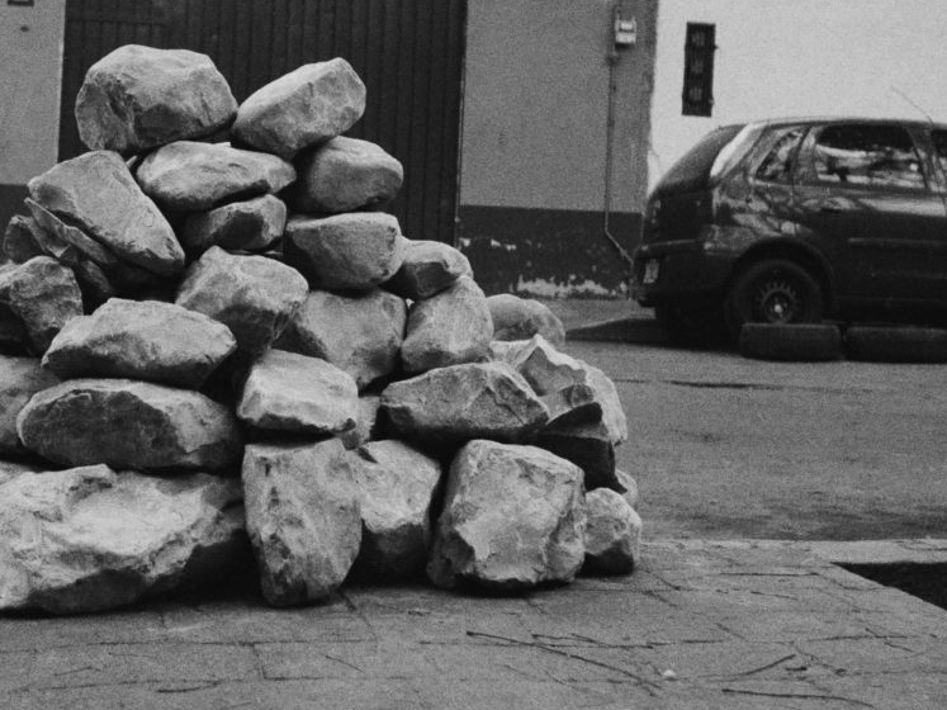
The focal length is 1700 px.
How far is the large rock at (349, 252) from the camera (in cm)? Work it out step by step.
Opposite edges: (284, 252), (397, 252)
True span ≈ 28.3 cm
Span in the image = 397 - 284 = 113 px
Distance = focal length · true span / span in the image = 1700 · 28.3 / 113 = 425.8 cm
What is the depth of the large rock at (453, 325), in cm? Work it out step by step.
Opposite edges: (460, 276), (459, 364)
True span ≈ 21.7 cm
Span in the image = √((460 - 459)² + (364 - 276)²) = 88 px
Distance = focal length · true span / span in the image = 1700 · 21.7 / 88 = 419.2 cm
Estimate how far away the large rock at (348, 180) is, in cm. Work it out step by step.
Opposite edges: (293, 185), (403, 185)
True span ≈ 28.5 cm
Span in the image = 403 - 293 = 110 px
Distance = focal length · true span / span in the image = 1700 · 28.5 / 110 = 440.5 cm
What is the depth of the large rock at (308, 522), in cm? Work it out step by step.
Opposite edges: (301, 443), (301, 605)
True span ≈ 34.8 cm
Span in the image = 605 - 443 = 162 px
Distance = focal length · true span / span in the image = 1700 · 34.8 / 162 = 365.2 cm
